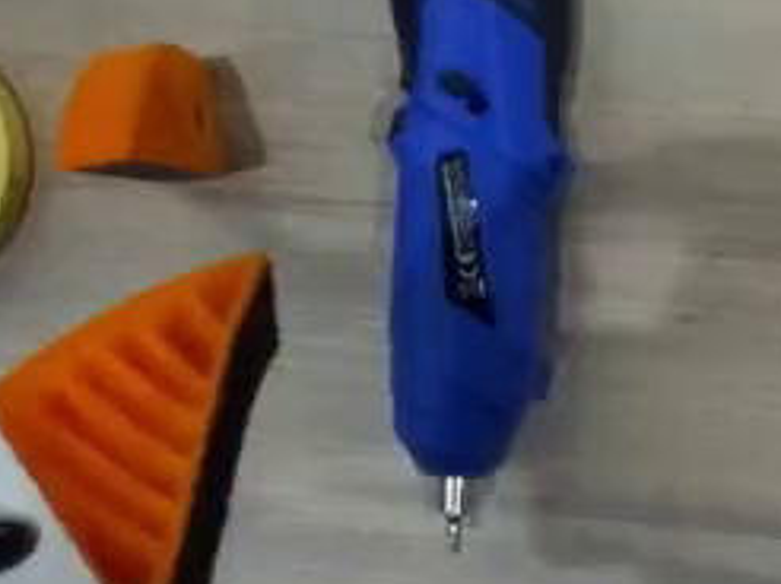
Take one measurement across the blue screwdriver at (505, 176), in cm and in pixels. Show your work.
Real span ≈ 5.1 cm
Endpoints: (398, 176), (566, 176)
Apparent span = 566 - 398 = 168 px
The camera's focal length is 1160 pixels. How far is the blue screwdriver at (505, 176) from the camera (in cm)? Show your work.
Distance = focal length * real span / apparent span = 1160 * 5.1 / 168 = 35.2 cm
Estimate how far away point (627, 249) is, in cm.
37.9
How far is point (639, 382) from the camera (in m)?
0.379
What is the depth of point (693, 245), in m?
0.378
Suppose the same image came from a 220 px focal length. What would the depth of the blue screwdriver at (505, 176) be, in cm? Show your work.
Distance = focal length * real span / apparent span = 220 * 5.1 / 168 = 6.7 cm
